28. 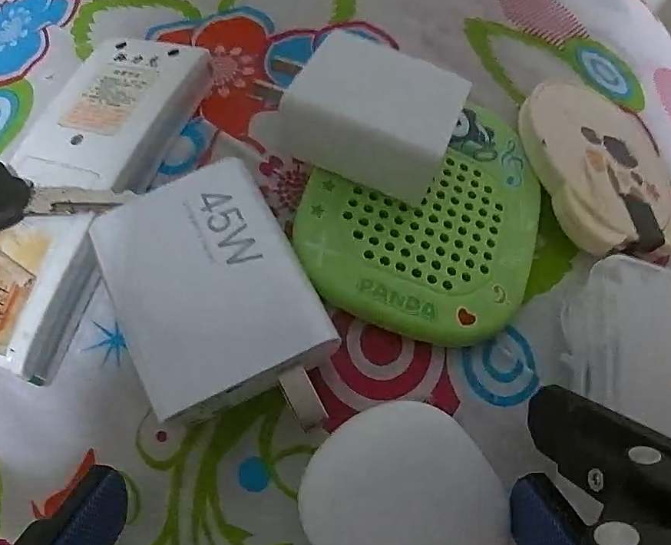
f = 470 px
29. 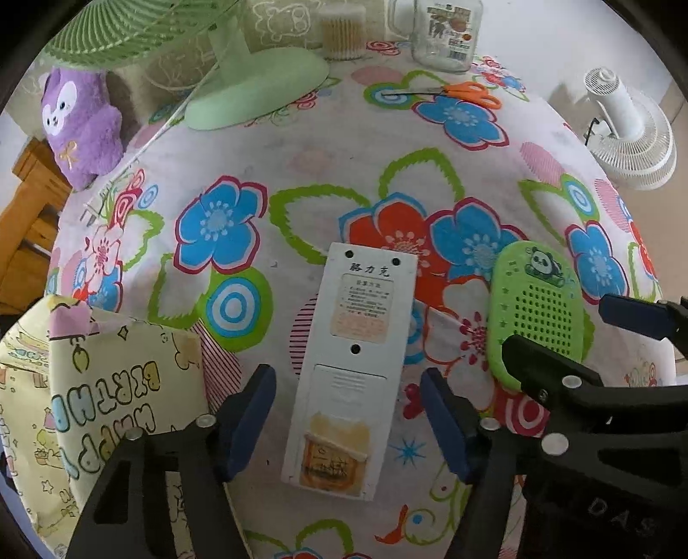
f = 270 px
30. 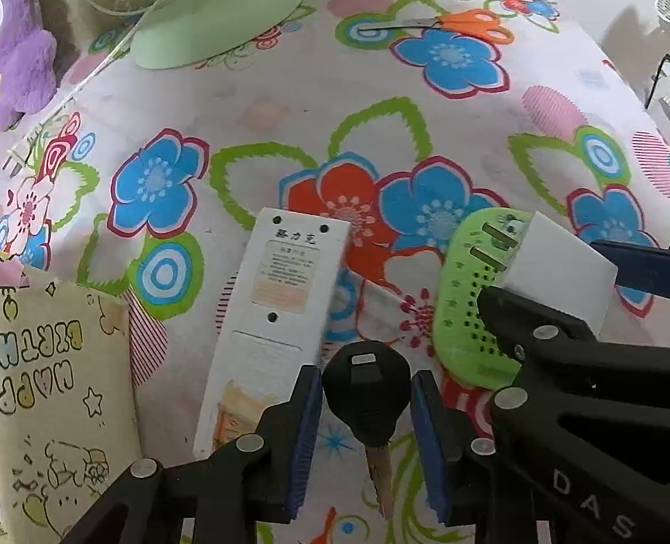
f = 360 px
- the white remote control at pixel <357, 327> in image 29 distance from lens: 12 centimeters
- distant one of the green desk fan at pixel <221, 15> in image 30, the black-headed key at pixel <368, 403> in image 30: The green desk fan
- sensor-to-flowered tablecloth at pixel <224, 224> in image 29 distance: 16 centimeters
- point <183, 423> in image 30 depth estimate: 16 centimeters
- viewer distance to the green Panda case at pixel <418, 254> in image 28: 13 centimeters
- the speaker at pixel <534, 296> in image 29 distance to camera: 12 centimeters
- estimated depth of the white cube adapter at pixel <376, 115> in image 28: 12 centimeters
